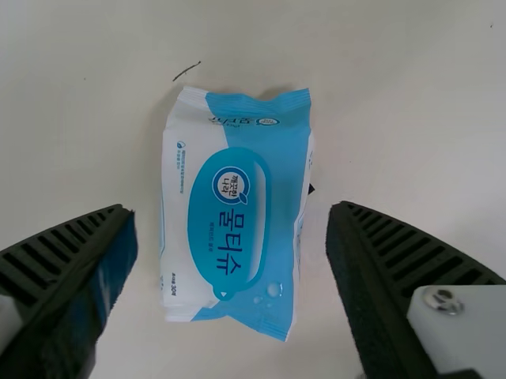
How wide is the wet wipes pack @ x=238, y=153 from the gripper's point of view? That'd be about 78mm.
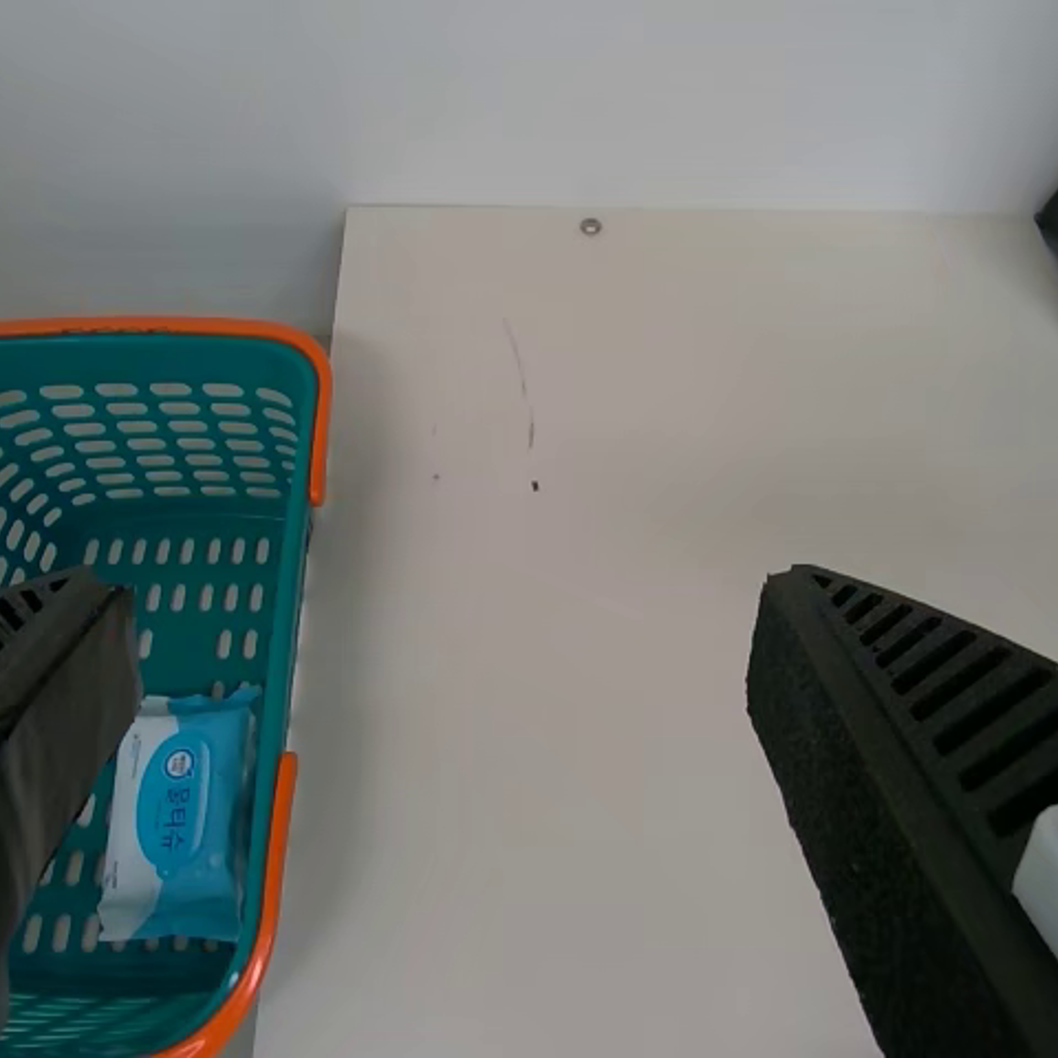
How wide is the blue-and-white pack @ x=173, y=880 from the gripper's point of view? That'd be about 77mm.
